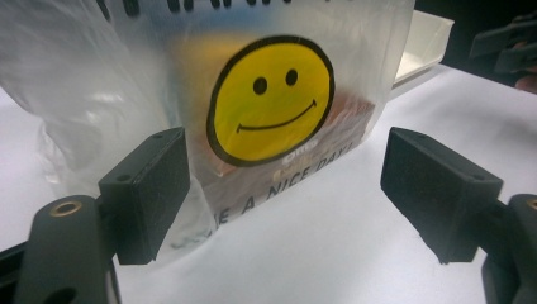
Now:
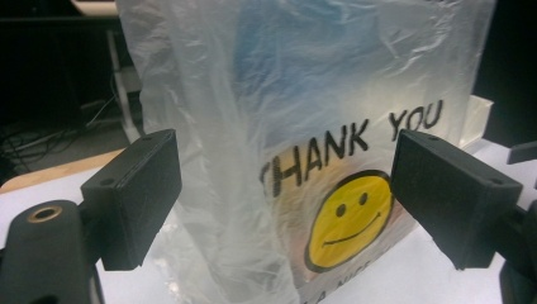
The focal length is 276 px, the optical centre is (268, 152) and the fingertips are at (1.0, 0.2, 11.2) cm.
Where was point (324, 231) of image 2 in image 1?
[238, 109]
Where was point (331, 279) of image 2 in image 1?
[258, 181]
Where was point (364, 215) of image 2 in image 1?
[293, 101]
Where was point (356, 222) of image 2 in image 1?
[283, 107]
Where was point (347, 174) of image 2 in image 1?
[265, 33]
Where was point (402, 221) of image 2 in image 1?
[345, 120]
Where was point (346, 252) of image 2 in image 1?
[273, 146]
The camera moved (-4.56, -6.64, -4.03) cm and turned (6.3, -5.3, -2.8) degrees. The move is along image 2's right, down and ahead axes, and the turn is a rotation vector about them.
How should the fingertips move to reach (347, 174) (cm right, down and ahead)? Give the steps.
Same point in image 1: (265, 33)
Lens distortion: small
Corrected for the turn = (265, 33) rotated by (-6.3, 5.3, 2.8) degrees = (295, 68)
Parallax in y = 68 - 174 = -106 px
Pixels from centre = 68 - 152 = -84 px
Depth = (focal length * move down - pixels from centre * move ahead) / parallax = (276 * (-6.64) - (-84) * (-4.03)) / (-106) = (-1832.64 - 338.52) / (-106) = -2171.16 / (-106) = 20.5 cm
Right of the camera = (x - centre x) * depth / focal length = (347 - 268) * 20.5 / 276 = 5.9 cm
Down from the camera = (y - centre y) * depth / focal length = (174 - 152) * 20.5 / 276 = 1.6 cm
Offset = (right, down, depth) - fingertips = (5.9, 1.6, 20.5) - (1.0, 0.2, 11.2) = (4.9, 1.4, 9.3) cm
Is that point where the fingertips would close? no
